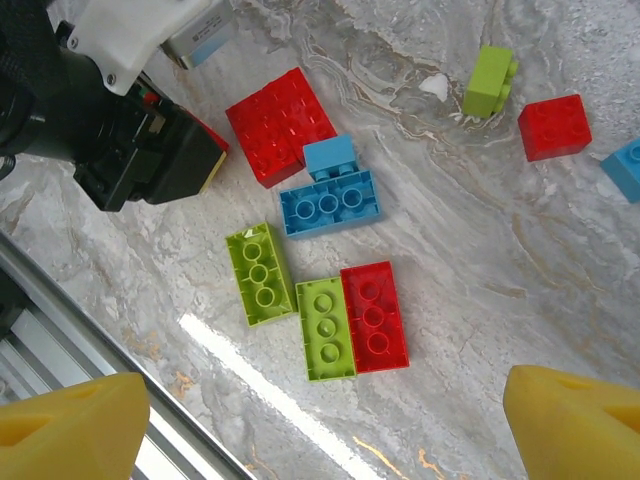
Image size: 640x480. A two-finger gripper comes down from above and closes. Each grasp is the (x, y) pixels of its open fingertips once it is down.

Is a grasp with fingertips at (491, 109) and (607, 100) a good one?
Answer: No

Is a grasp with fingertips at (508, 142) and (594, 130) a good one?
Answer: Yes

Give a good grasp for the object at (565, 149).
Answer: [[505, 141], [596, 123]]

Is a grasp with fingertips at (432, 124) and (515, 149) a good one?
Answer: No

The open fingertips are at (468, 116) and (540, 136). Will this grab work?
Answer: No

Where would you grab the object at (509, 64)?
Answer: [[453, 83], [523, 100]]

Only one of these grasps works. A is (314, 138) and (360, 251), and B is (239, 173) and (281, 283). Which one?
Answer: A

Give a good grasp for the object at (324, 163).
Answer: [[278, 214], [384, 179]]

